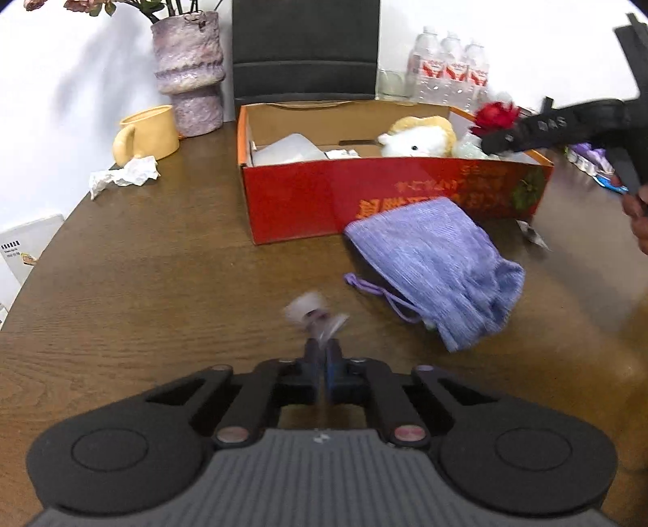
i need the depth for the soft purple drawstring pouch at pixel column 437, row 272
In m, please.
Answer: 0.174
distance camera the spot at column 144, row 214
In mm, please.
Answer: 293
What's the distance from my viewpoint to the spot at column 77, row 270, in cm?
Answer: 22.6
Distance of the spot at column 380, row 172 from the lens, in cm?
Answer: 22.0
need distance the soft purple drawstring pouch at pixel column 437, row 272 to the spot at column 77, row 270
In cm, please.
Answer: 31.5
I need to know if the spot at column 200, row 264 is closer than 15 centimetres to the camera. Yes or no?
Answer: No.
